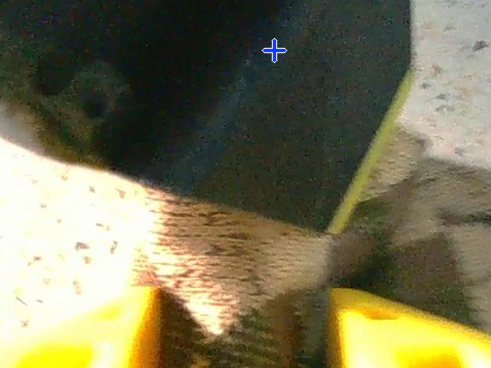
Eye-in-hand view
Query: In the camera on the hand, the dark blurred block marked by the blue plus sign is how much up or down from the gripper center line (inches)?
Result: up by 2.2 inches
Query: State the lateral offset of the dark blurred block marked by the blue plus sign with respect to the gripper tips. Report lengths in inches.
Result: right by 0.1 inches
